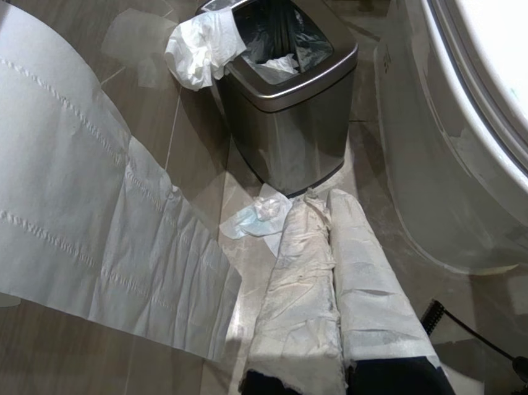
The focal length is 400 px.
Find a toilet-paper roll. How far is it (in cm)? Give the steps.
Position in the image: (41, 215)
Edge pixels: (31, 300), (88, 67)
Size in the image = √((88 − 31)² + (300 − 67)²) = 240 px
True size ≈ 9.5 cm
Depth = focal length × true size ÷ size in the image = 400 × 9.5 ÷ 240 = 15.8 cm
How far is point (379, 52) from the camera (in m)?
0.923
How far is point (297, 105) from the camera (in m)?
0.583
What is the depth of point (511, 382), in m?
0.650
